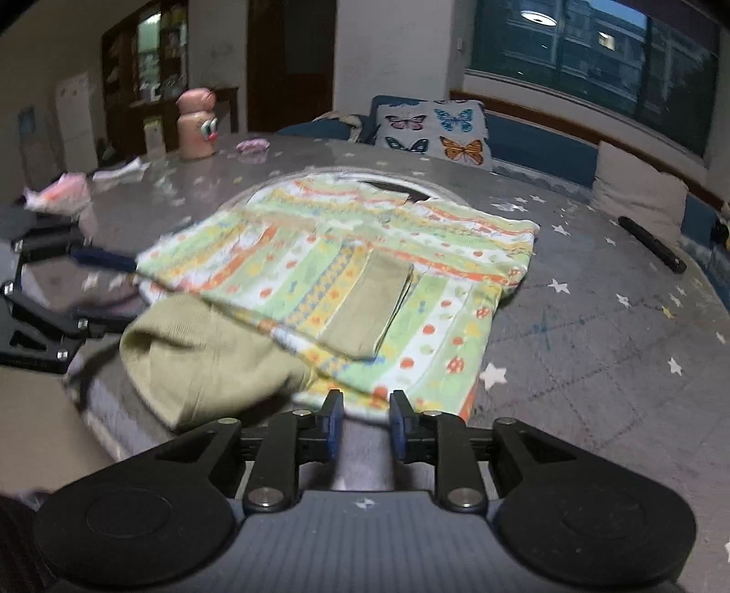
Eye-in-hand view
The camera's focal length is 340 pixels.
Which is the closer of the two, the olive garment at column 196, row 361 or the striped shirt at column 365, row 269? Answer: olive garment
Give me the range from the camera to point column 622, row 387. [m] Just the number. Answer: 0.196
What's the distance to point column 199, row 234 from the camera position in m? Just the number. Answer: 0.304
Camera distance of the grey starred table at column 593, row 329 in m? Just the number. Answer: 0.246
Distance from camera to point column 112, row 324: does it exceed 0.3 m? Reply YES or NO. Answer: NO
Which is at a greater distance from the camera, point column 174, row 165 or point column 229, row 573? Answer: point column 174, row 165
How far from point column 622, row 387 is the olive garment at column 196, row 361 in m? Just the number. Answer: 0.289
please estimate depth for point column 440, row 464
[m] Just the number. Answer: 0.068
